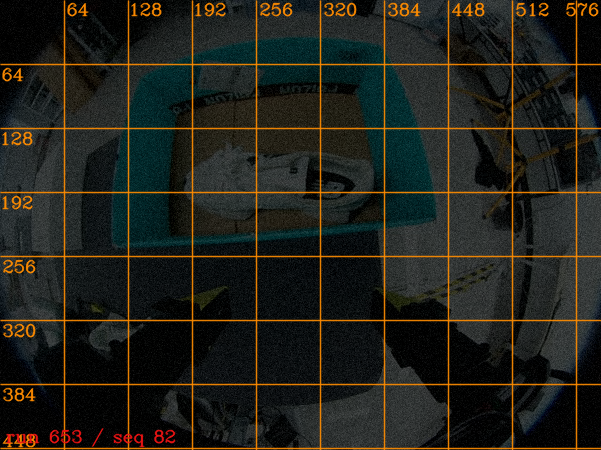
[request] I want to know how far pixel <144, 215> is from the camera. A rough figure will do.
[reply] 0.24 meters
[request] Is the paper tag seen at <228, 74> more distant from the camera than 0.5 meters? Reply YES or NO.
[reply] NO
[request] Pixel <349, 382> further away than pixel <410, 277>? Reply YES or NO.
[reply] NO
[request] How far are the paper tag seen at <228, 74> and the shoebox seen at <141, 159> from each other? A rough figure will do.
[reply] 0.20 meters
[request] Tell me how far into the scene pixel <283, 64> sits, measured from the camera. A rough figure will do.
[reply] 0.25 meters
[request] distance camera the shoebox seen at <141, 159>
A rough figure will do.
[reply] 0.23 meters
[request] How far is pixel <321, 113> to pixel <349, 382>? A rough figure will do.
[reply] 0.56 meters
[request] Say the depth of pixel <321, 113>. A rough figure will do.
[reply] 0.34 meters
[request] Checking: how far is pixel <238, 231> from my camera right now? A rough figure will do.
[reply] 0.33 meters
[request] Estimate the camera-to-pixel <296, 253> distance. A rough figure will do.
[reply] 0.33 meters
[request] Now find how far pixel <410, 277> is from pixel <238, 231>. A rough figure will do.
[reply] 1.18 meters
